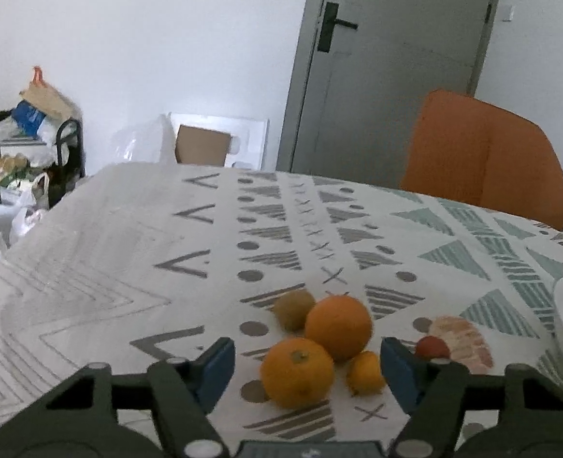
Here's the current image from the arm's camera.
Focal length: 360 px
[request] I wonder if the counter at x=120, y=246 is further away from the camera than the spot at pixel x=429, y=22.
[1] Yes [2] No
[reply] [2]
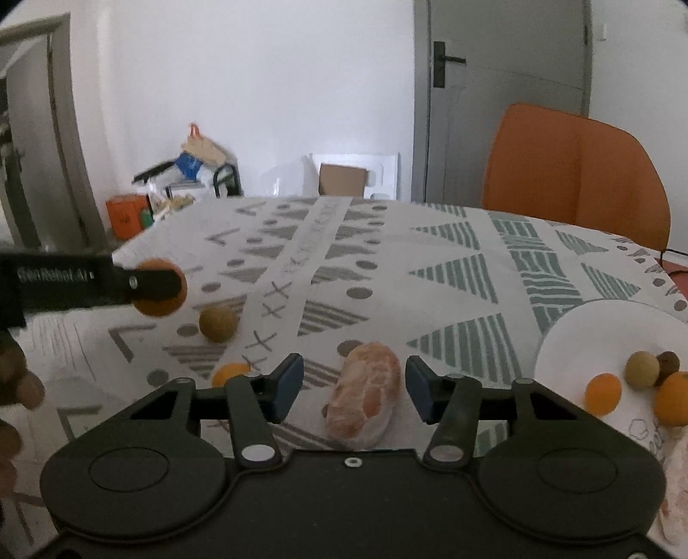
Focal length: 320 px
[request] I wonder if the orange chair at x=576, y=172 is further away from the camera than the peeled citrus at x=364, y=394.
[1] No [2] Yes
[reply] [2]
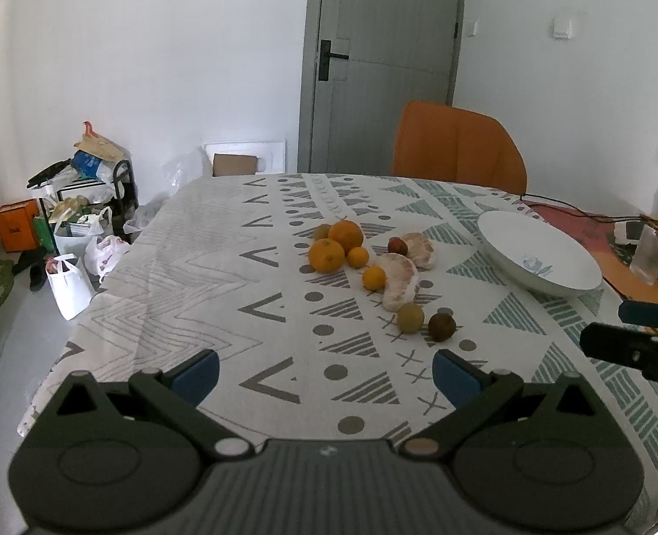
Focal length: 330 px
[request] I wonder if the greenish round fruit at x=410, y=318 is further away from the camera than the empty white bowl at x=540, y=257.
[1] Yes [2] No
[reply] [2]
